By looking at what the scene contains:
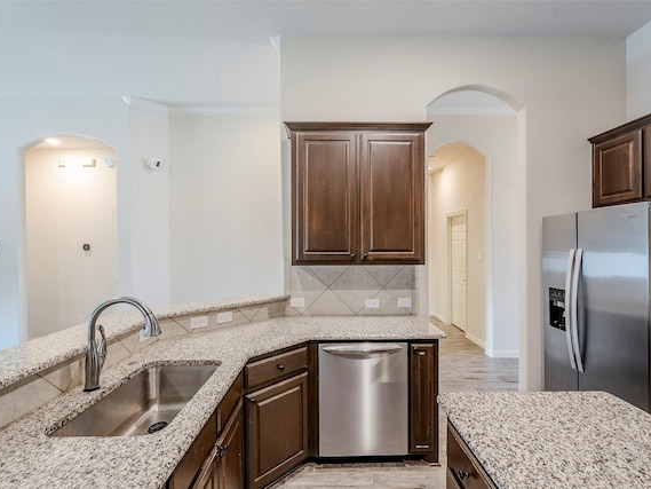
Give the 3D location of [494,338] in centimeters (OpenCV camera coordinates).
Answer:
(225, 125, 441)

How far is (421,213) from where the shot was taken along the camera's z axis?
8.35ft

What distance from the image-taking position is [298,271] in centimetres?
288

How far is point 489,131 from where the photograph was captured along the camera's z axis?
434cm

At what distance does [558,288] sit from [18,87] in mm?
5747

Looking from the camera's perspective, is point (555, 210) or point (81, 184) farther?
point (81, 184)

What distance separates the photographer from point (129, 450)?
1.01 meters

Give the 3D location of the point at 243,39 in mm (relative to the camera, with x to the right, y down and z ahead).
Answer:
(-706, -1763, 2901)

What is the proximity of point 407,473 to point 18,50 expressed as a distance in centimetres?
481

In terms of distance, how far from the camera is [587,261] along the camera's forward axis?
2058 millimetres

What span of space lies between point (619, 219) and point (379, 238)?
1.42 metres

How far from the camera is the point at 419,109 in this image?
9.20 ft

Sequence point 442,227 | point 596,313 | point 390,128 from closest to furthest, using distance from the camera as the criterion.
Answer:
point 596,313, point 390,128, point 442,227

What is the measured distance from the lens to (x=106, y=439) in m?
1.09

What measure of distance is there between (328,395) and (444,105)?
3.72 metres

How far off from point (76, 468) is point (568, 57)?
3.96m

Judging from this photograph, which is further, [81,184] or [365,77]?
[81,184]

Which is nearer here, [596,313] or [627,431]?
[627,431]

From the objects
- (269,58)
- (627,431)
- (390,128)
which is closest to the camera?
(627,431)

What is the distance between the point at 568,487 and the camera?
78 centimetres

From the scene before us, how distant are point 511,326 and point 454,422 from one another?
390 cm

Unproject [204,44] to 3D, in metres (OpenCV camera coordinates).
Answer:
(-1.07, -1.76, 2.98)

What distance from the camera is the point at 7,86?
3836mm
